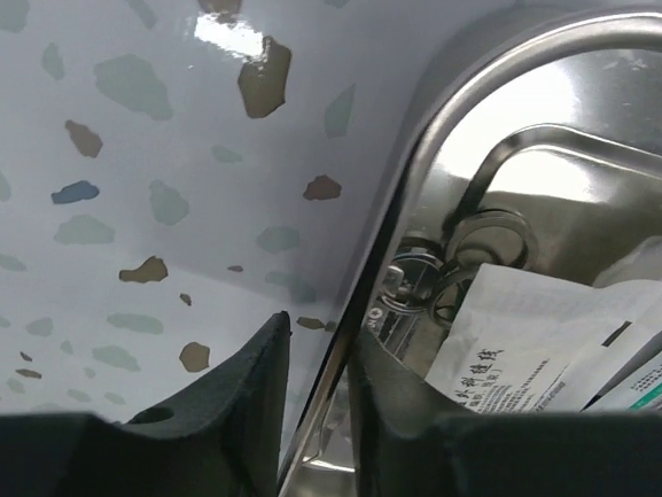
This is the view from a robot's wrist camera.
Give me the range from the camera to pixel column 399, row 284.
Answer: approx. 14.8 cm
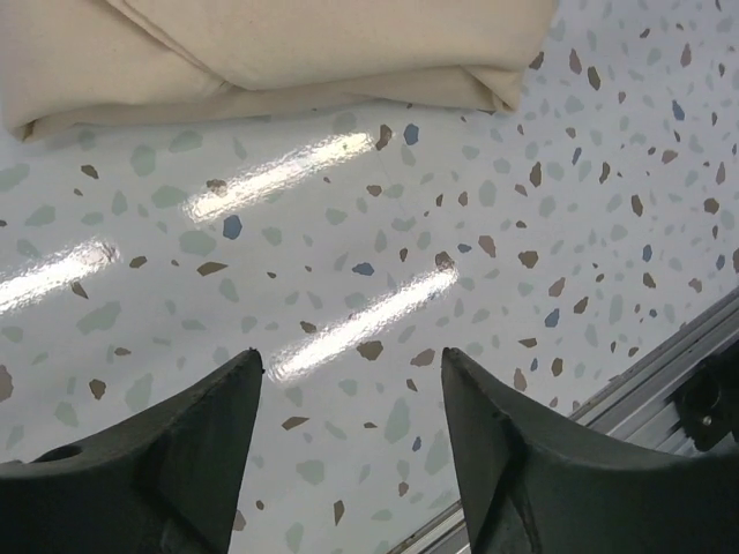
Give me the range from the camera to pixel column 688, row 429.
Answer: approx. 43.3 cm
